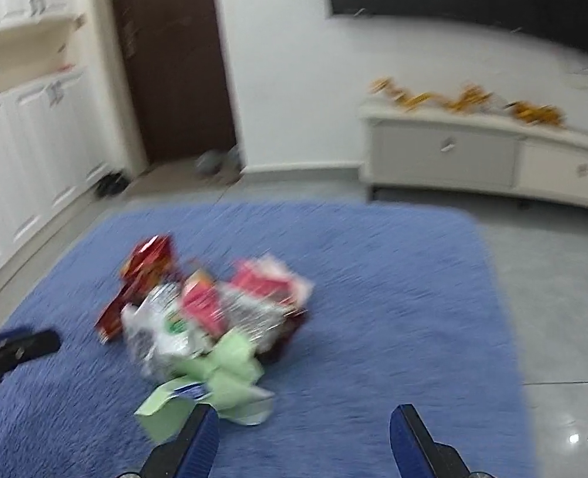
[INFO] farther object (the green paper at <227, 381> | the brown door at <170, 40>): the brown door
[INFO] estimated depth of the spot at pixel <311, 81>: 154 centimeters
[INFO] measured distance the spot at pixel <415, 122> to the green paper at <227, 381>: 129 centimeters
[INFO] the spot at pixel <64, 188> depth (from camera): 191 centimeters
[INFO] depth offset the spot at pixel <465, 196> relative to the spot at pixel <217, 465>: 137 centimeters
[INFO] the spot at pixel <13, 445> distance from lens: 21 centimeters
[INFO] estimated depth of the spot at pixel <415, 122>: 127 centimeters
[INFO] Euclidean distance the brown door at <170, 40> to the spot at pixel <465, 196>: 202 centimeters
